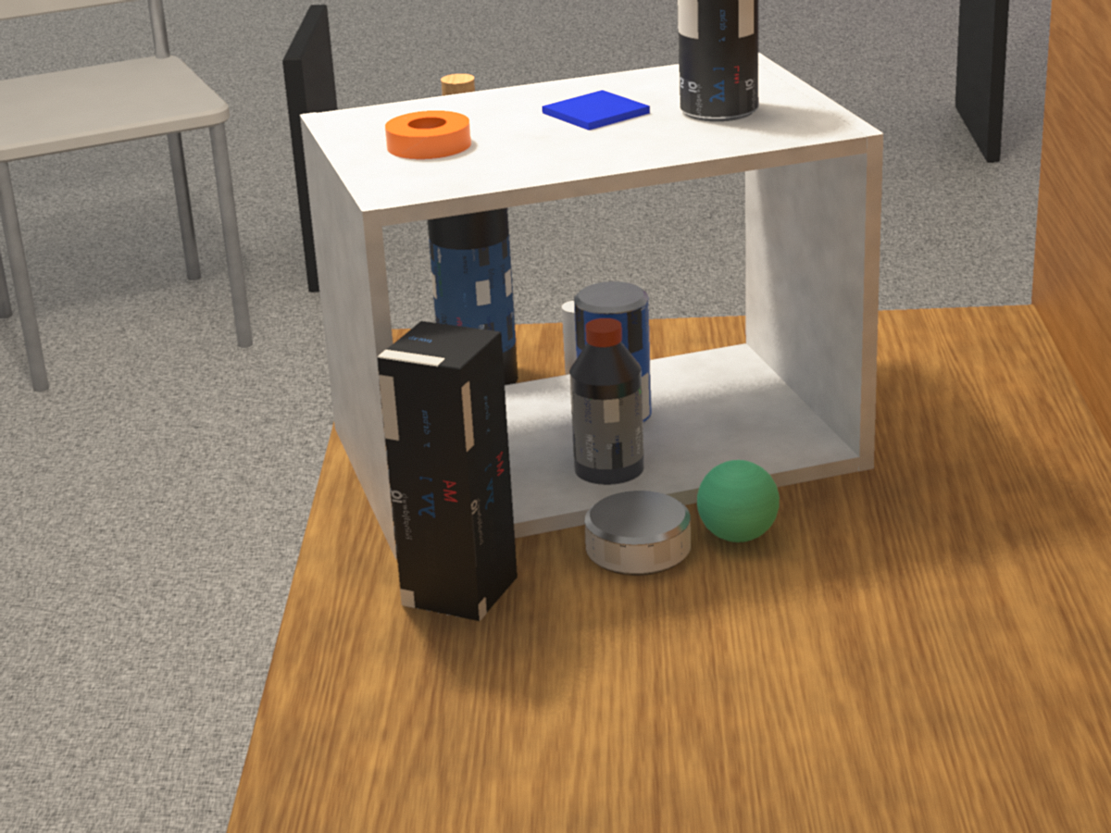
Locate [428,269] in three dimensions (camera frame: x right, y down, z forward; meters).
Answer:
(-0.257, -0.297, 3.881)

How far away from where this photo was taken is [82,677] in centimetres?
261.1

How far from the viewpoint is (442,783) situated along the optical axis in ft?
4.258

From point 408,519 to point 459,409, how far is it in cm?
11.4

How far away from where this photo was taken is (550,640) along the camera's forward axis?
1.450 metres

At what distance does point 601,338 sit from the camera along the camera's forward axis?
159.1 cm

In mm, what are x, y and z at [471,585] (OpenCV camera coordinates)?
(-64, 129, 1464)

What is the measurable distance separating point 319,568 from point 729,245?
246.7 centimetres

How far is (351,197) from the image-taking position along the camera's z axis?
1.467m

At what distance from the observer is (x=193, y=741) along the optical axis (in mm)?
2466

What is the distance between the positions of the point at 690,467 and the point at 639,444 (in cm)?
5.3

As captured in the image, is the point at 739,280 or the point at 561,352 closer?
the point at 561,352

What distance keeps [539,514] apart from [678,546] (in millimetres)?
133

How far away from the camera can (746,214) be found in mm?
1819

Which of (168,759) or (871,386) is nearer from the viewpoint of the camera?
(871,386)

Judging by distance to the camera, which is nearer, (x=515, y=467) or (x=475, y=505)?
(x=475, y=505)

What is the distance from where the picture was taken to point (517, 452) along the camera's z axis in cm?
169.8
